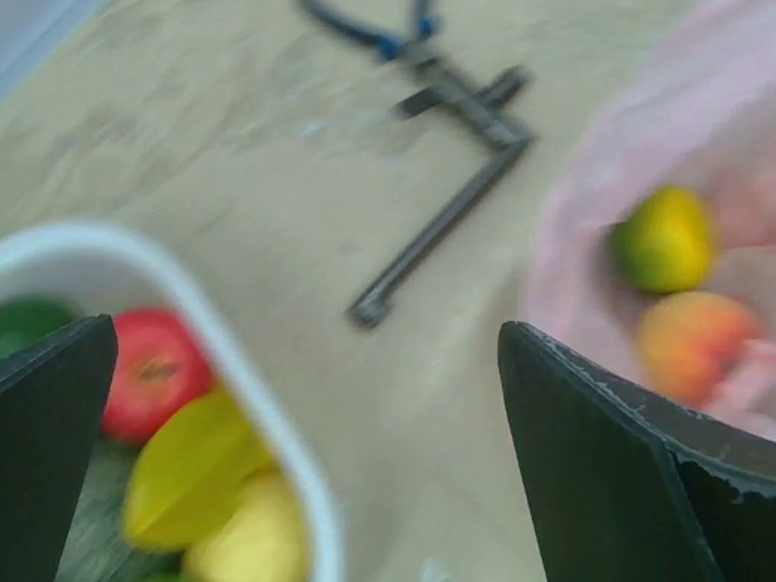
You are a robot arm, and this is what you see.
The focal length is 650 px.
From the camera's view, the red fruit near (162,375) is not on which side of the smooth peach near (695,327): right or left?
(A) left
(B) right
(B)
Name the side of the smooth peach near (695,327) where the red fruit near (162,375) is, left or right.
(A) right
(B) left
(B)
